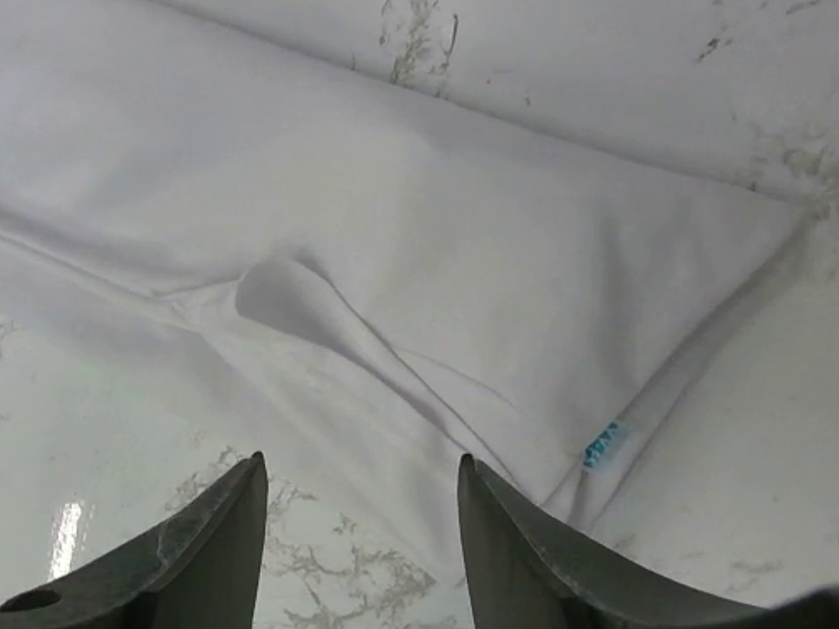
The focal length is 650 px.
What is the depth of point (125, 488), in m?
0.345
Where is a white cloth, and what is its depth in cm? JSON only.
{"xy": [374, 279], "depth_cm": 27.9}
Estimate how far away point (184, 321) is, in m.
0.313
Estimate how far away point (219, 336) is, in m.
0.309
